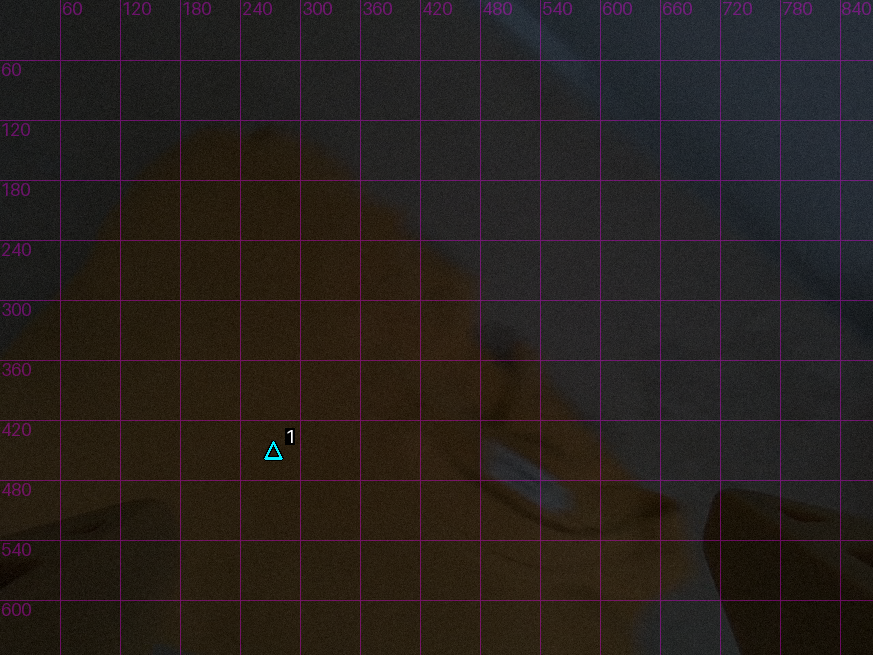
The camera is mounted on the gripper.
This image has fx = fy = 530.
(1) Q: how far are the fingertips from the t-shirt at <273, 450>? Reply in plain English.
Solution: Distance is 92 mm.
